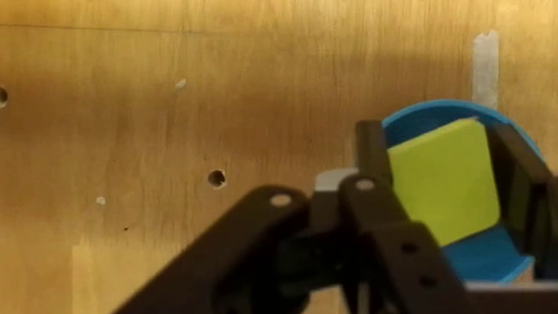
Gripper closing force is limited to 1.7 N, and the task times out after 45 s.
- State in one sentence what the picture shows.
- The picture shows a black gripper with a yellow-green block between its fingers, at a round blue container on a wooden surface.
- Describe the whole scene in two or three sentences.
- A black gripper reaches in from the bottom of the view, with its fingers around a yellow-green block. The block is over a round blue container on a wooden surface. The surface has a couple of dark holes, some small pale marks and a strip of light tape.
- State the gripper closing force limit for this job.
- The gripper closing force limit is 1.7 N.
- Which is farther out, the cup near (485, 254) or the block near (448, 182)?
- the cup
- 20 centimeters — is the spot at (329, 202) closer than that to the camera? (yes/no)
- yes
